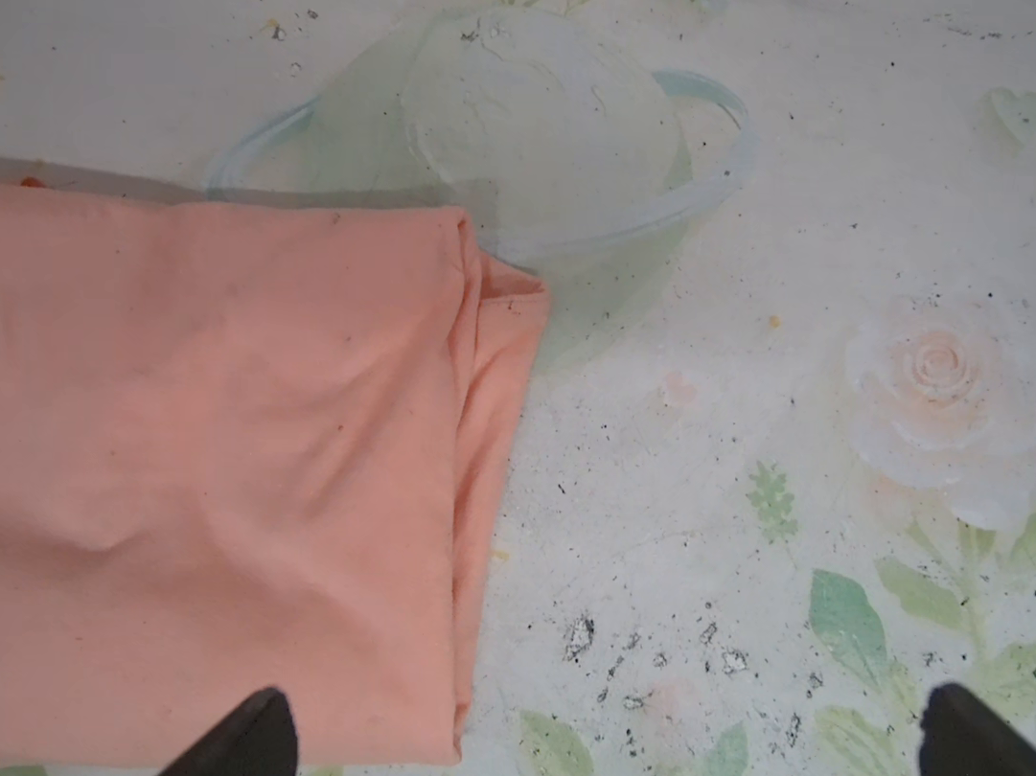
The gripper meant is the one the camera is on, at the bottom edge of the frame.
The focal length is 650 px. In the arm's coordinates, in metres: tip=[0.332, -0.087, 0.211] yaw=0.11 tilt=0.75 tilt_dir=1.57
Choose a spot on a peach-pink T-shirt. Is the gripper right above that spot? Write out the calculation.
Peach-pink T-shirt: pixel (114, 456)
Going straight down, the gripper lands at: (563, 622)
Offset right in the image ≈ -0.181 m
Offset up in the image ≈ 0.063 m
Image right, in the arm's axes = (cos(yaw), sin(yaw)) = (cos(0.11), sin(0.11)) = (0.994, 0.110)
Image up, in the arm's axes = (-sin(yaw), cos(yaw)) = (-0.110, 0.994)
Move = offset right × image right + offset up × image up = -0.181 × (0.994, 0.110) + 0.063 × (-0.110, 0.994) = (-0.187, 0.043) m
New position = tip + move = (0.332, -0.087) + (-0.187, 0.043) = (0.145, -0.044) m
Length of the move = √((-0.187)² + 0.043²) = 0.192 m
Lined up (within 0.02 m)? 0.192 ≥ 0.02, so no
